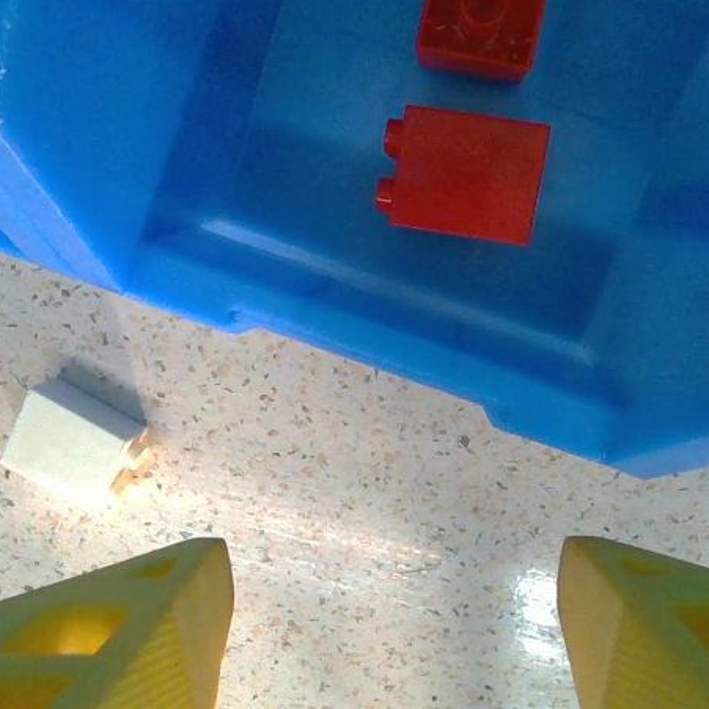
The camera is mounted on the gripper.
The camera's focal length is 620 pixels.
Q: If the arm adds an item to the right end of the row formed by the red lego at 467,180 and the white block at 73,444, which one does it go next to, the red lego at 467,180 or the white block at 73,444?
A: the red lego
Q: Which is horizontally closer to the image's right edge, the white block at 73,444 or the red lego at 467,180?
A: the red lego
